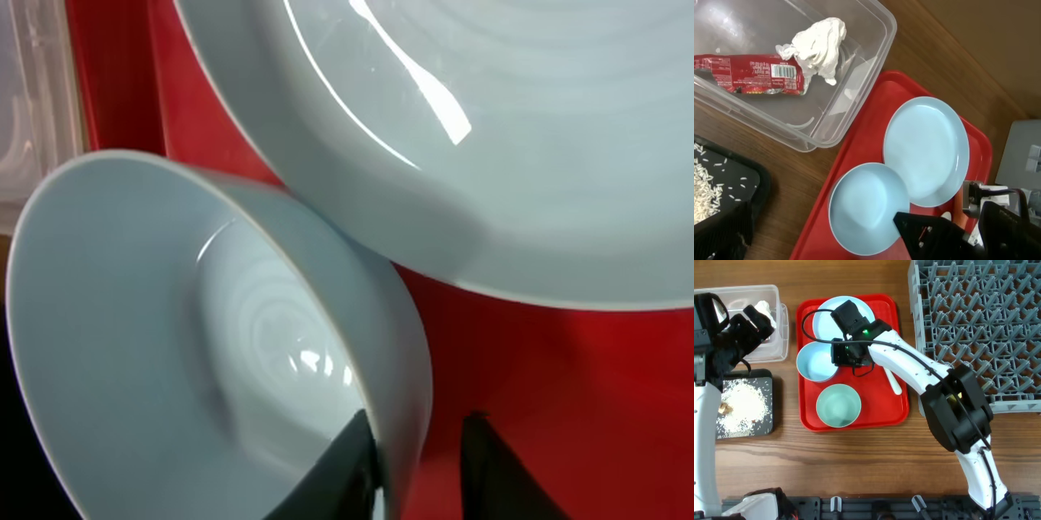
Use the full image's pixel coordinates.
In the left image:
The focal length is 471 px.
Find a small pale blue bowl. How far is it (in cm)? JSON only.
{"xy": [208, 333], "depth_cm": 15.2}
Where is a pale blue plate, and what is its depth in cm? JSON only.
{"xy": [612, 132], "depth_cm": 9.5}
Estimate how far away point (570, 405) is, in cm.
11.3
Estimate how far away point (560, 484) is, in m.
0.119
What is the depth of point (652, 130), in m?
0.092
